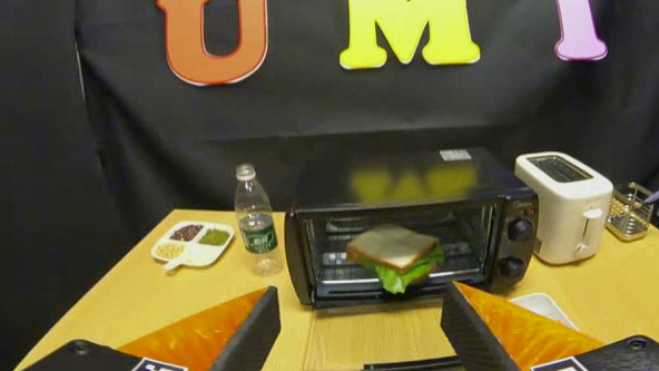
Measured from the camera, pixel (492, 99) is 74.8 centimetres away.
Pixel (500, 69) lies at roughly 72.4 centimetres from the camera.
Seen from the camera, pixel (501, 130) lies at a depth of 76.9 centimetres.
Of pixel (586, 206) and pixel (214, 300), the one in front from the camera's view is pixel (586, 206).
